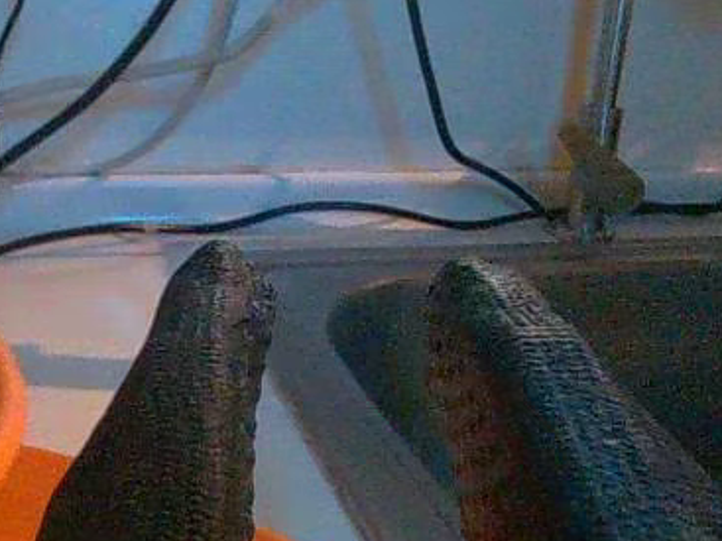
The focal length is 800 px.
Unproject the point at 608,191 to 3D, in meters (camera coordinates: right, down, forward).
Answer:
(0.149, -0.048, 0.494)

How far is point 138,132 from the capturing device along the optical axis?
0.456m

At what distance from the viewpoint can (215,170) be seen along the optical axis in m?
0.484

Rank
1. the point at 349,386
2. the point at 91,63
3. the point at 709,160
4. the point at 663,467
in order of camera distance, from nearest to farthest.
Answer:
the point at 663,467 < the point at 349,386 < the point at 91,63 < the point at 709,160

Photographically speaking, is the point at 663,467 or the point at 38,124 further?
the point at 38,124

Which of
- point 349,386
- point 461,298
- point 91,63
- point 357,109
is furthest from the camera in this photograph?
point 357,109

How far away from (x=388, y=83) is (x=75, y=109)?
19.4 centimetres

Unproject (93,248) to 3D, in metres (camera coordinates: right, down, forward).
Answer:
(-0.149, -0.012, 0.429)

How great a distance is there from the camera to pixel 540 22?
0.501 metres

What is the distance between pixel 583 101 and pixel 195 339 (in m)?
0.499

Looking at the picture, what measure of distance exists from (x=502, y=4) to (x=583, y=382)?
45.3 centimetres

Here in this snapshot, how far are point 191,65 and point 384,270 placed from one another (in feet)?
0.528

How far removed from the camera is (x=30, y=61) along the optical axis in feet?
1.354

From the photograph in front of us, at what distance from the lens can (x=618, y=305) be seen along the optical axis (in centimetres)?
49.0

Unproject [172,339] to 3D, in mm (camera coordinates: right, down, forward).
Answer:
(-19, 7, 79)

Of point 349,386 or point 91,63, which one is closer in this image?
point 349,386

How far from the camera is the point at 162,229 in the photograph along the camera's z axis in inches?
18.12

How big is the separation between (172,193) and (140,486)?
42.3cm

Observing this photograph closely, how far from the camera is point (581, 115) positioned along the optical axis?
0.515m

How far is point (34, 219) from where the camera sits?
0.443m

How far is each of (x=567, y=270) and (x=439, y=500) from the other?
276mm

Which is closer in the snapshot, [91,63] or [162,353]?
[162,353]

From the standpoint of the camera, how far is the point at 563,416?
70 millimetres
